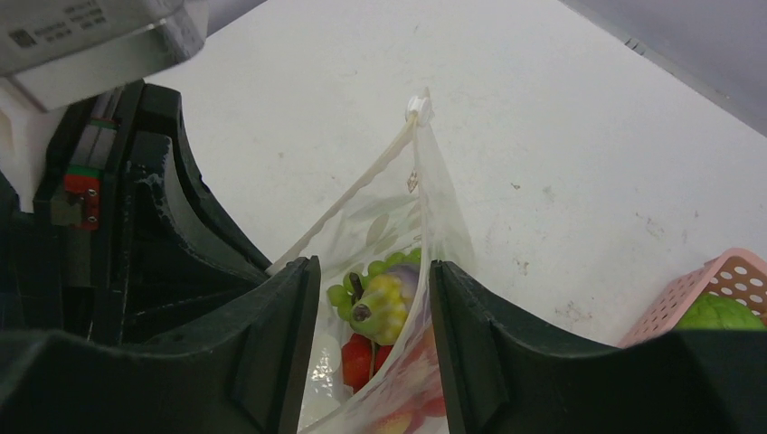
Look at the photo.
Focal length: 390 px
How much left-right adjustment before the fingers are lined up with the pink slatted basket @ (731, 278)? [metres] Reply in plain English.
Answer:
About 0.325 m to the right, I think.
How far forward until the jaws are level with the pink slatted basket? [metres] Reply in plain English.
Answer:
Around 0.103 m to go.
